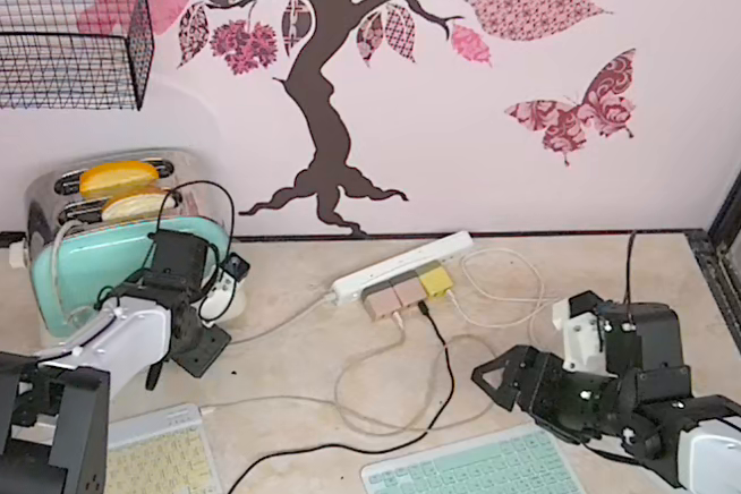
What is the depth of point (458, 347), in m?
1.106
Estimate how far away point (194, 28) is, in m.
1.027
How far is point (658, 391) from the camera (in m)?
0.712
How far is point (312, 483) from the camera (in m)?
0.975
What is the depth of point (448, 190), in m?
1.235
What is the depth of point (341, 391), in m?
1.046
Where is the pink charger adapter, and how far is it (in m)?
(385, 304), 1.131 m
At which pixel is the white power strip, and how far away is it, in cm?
(347, 291), 113.0 cm
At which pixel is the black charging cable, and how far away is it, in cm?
(434, 326), 113.0 cm
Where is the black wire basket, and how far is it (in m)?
(37, 23), 0.957 m
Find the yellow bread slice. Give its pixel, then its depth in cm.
(115, 178), 103.1 cm
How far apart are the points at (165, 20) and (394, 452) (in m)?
0.600
